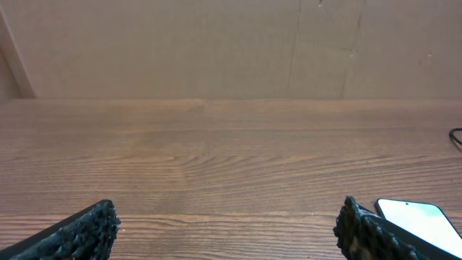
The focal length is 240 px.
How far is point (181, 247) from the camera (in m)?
0.259
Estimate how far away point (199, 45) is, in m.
0.557
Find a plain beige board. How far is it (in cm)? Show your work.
Pixel: (108, 49)
Endpoints: (18, 49), (292, 49)
Span in pixels = 292 - 18 = 274 px
Real span ≈ 66.2 cm
Distance = focal length * real span / span in pixels = 240 * 66.2 / 274 = 58.0 cm
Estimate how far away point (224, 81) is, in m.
0.600
